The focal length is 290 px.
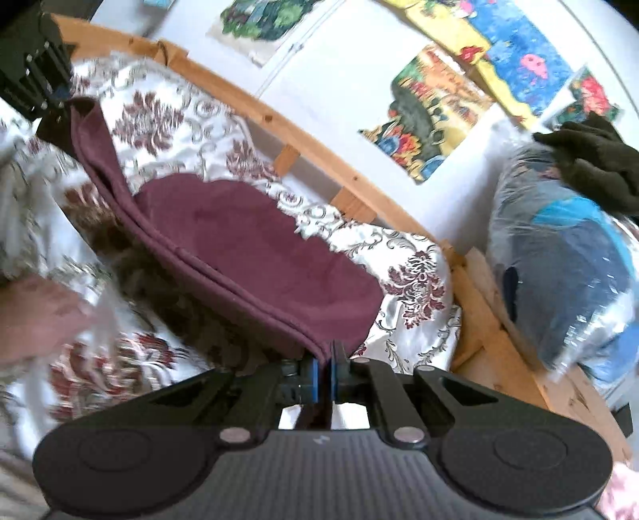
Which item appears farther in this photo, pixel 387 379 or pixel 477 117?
pixel 477 117

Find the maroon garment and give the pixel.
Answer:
[255,248]

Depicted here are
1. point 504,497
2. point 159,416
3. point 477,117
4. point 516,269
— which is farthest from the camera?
point 477,117

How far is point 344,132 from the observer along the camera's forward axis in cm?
75.8

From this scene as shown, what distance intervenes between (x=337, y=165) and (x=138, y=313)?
0.62 meters

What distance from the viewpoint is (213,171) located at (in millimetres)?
609

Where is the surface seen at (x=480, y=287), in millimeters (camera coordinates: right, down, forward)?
(383, 24, 649)

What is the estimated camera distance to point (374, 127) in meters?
0.74

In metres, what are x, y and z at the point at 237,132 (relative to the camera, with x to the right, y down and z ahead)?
(-0.224, -0.380, 0.689)

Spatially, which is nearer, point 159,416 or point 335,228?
point 159,416

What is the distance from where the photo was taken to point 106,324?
0.23m

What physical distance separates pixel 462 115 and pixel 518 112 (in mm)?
190

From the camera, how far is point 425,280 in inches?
23.72

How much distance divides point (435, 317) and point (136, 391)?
1.829ft

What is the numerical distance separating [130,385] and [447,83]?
0.94 meters

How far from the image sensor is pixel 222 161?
0.65 m

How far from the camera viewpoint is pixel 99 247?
0.29 meters

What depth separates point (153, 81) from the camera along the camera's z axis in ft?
1.61
